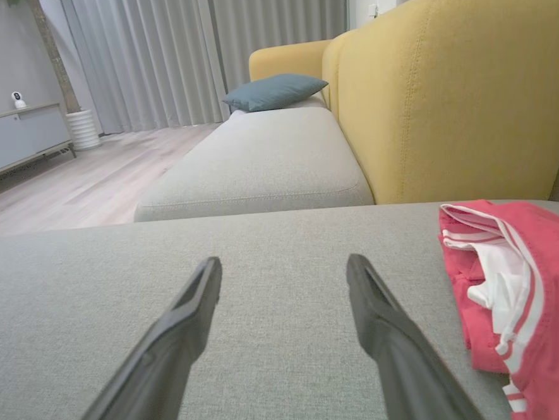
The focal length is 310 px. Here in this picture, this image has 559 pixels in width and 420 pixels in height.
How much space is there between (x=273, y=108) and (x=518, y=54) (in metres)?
1.326

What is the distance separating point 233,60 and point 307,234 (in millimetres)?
3612

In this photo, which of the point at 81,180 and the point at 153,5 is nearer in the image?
the point at 81,180

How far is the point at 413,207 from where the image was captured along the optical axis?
473 mm

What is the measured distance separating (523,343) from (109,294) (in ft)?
1.219

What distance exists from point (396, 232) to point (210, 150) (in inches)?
28.18

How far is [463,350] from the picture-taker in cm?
22.6

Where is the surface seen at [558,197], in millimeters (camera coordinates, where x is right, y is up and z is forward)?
(517, 25, 565)

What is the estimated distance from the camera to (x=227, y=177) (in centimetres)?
74.2

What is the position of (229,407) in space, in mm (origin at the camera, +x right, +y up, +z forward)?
(-36, -140, 209)

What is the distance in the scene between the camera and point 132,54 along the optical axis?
361.6 centimetres

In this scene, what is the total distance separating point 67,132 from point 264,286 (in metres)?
3.354

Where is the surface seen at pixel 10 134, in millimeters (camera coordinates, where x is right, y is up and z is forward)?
(-2001, 563, 2316)

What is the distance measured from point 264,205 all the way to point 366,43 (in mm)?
542

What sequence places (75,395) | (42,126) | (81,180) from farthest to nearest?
(42,126) > (81,180) > (75,395)

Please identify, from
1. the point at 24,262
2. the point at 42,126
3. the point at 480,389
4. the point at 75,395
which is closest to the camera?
the point at 480,389

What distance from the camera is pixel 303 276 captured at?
323 mm

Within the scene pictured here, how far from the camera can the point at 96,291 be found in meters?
0.344

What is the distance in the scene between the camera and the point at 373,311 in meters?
0.083

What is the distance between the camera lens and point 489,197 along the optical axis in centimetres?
57.3

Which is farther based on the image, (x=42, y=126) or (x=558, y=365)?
(x=42, y=126)

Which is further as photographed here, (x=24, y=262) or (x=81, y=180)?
(x=81, y=180)

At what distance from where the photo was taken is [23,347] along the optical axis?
28.0 centimetres
